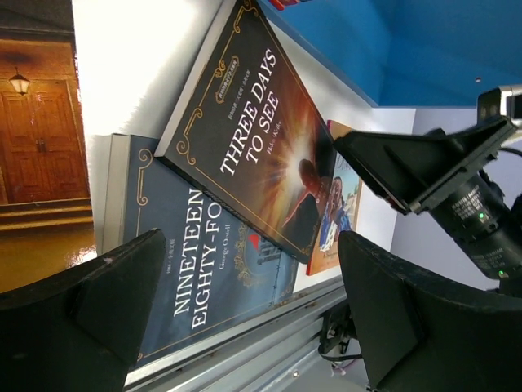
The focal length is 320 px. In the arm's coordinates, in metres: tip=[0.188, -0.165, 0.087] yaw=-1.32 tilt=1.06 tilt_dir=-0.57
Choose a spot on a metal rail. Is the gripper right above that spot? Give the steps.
Metal rail: pixel (245, 343)
Spot straight below the gripper: (162, 210)
Gap right in the image ~ 0.103 m
Gap up in the image ~ -0.172 m
Image right, in the arm's axes = (cos(yaw), sin(yaw)) = (cos(-1.32), sin(-1.32)) = (0.248, -0.969)
Image up, in the arm's axes = (-sin(yaw), cos(yaw)) = (0.969, 0.248)
Move = gap right * image right + gap up * image up = 0.103 * (0.248, -0.969) + (-0.172) * (0.969, 0.248) = (-0.141, -0.142) m
Target = tip + move = (0.188, -0.165) + (-0.141, -0.142) = (0.047, -0.307) m
Distance to move = sqrt((-0.141)**2 + (-0.142)**2) = 0.200 m
Lined up (within 0.02 m)? 0.200 >= 0.02, so no
